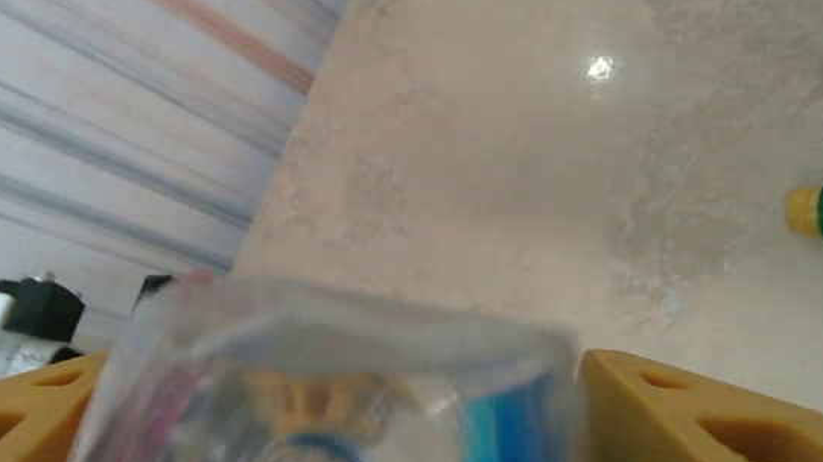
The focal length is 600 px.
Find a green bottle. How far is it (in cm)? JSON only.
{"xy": [813, 207], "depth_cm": 34.0}
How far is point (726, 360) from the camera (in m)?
0.37
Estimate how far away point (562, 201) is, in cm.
49.5
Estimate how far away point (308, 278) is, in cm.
68.2
